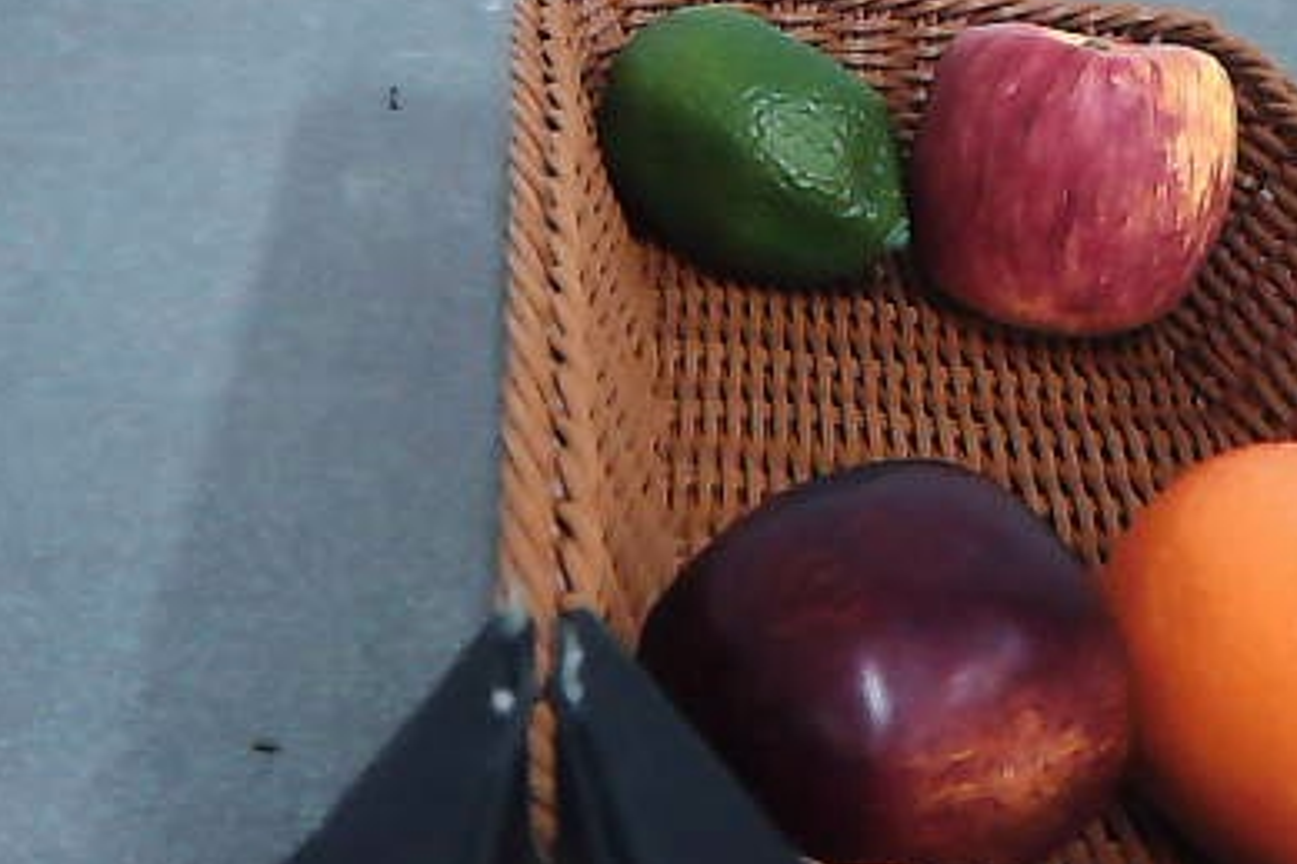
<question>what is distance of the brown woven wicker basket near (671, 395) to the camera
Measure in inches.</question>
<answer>13.2in.</answer>
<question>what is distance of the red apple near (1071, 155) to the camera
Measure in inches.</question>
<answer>12.9in.</answer>
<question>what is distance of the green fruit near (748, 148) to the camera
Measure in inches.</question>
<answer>13.7in.</answer>
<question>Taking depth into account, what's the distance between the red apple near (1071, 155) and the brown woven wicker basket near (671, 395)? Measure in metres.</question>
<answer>0.101m.</answer>
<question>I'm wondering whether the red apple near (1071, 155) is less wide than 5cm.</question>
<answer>Nope.</answer>
